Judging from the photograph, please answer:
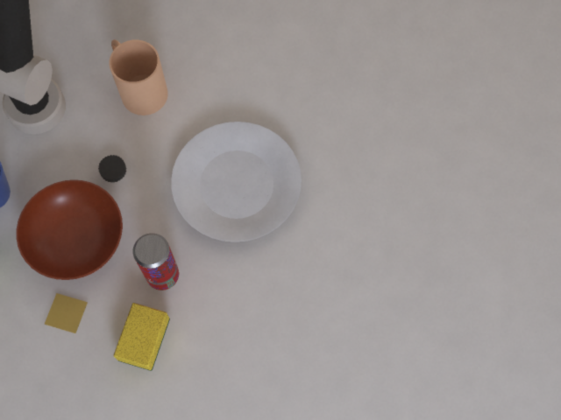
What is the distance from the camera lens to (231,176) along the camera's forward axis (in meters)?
1.374

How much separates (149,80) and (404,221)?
47.1 cm

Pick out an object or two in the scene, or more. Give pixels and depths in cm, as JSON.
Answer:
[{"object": "cap", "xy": [112, 168], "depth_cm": 136.7}, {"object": "can", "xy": [156, 261], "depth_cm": 118.7}]

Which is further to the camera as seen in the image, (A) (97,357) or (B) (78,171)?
(B) (78,171)

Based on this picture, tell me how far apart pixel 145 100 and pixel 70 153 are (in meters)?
0.157

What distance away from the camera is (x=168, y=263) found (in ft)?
3.986

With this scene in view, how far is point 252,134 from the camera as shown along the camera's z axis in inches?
54.65

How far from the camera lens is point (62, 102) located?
139.7 centimetres

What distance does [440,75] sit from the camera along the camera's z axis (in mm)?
1445

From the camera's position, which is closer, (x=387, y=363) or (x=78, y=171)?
(x=387, y=363)

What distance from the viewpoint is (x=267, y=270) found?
132.2cm

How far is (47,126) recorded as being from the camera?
1.389m

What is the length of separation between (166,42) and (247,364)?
1.933 feet

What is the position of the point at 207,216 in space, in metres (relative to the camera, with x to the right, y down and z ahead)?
(-0.119, 0.011, 1.343)

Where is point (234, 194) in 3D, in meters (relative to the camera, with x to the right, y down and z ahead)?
(-0.076, -0.025, 1.362)

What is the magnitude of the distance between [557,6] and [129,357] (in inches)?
38.16

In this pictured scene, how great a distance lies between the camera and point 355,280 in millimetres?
1317

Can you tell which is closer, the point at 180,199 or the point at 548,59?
the point at 180,199
